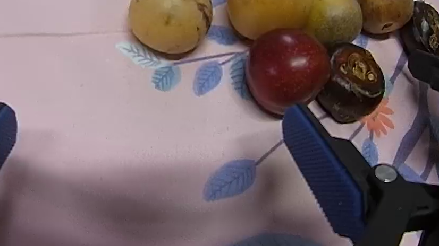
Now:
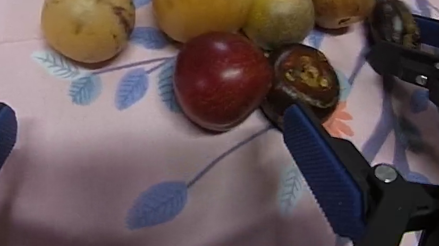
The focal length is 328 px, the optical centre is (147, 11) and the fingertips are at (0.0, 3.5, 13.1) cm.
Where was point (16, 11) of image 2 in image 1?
[99, 7]
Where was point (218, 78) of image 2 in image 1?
[288, 65]
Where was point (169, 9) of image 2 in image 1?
[244, 8]
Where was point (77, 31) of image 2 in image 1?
[167, 23]
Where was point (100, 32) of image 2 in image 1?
[187, 24]
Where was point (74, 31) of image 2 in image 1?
[164, 23]
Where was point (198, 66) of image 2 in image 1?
[270, 55]
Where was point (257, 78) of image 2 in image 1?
[320, 66]
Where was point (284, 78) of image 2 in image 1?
[338, 71]
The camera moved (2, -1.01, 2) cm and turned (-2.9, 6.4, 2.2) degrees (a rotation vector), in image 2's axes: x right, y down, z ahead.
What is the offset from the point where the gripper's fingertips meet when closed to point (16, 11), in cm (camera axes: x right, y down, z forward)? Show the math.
In image 1: (99, 7)
Lens distortion: too large to triangulate
Depth by eye ≈ 15.6 cm
Right of the camera ≈ -6.7 cm
Down from the camera ≈ 0.0 cm
Offset = (right, down, depth) - fingertips = (-6.7, 0.0, 15.6) - (0.0, 3.5, 13.1) = (-6.7, -3.5, 2.5) cm
Would closing now pinch that exact spot? no
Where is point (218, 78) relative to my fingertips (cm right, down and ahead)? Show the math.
In image 1: (288, 65)
Lens distortion: noticeable, but triangulation still works here
With the camera's turn undone = (288, 65) rotated by (2.9, -6.4, -2.2) degrees = (247, 42)
Shift in y = 42 - 78 = -36 px
Pixels from centre = 42 - 11 = 31 px
Depth = (focal length × move down - pixels from centre × move ahead) / shift = (328 × (-1.01) - 31 × 2) / (-36) = (-331.28 - 62) / (-36) = -393.28 / (-36) = 10.9 cm
Right of the camera = (x - centre x) × depth / focal length = (218 - 147) × 10.9 / 328 = 2.4 cm
Down from the camera = (y - centre y) × depth / focal length = (78 - 11) × 10.9 / 328 = 2.2 cm
Offset = (right, down, depth) - fingertips = (2.4, 2.2, 10.9) - (0.0, 3.5, 13.1) = (2.4, -1.3, -2.2) cm
Would closing now pinch that exact spot? maybe
